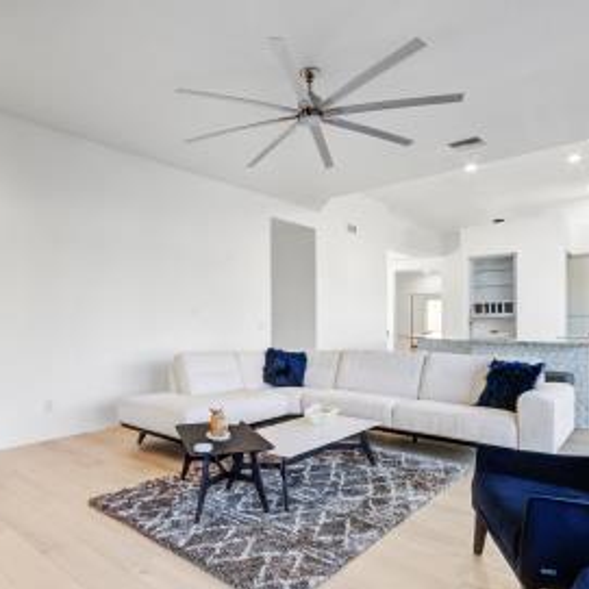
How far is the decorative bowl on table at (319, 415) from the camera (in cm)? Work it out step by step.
Endpoints: (303, 414), (339, 413)
Actual size: about 27.5 cm
Size in the image = sqrt((339 - 303)^2 + (414 - 413)^2) = 36 px
Focal length: about 460 px
Distance = focal length * actual size / size in the image = 460 * 27.5 / 36 = 351.4 cm
